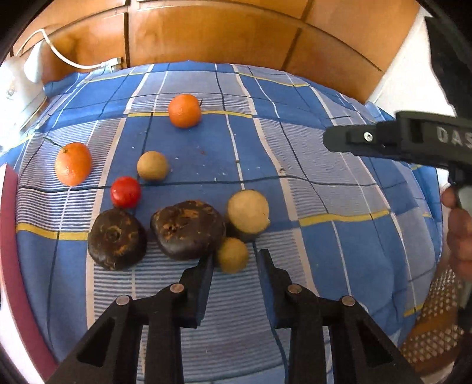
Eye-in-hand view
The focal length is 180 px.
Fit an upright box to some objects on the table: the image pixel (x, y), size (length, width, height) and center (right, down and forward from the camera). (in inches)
1. red cherry tomato: [125, 191]; [0.9, 0.8, 0.8]; [-3.3, 0.1, 4.9] in

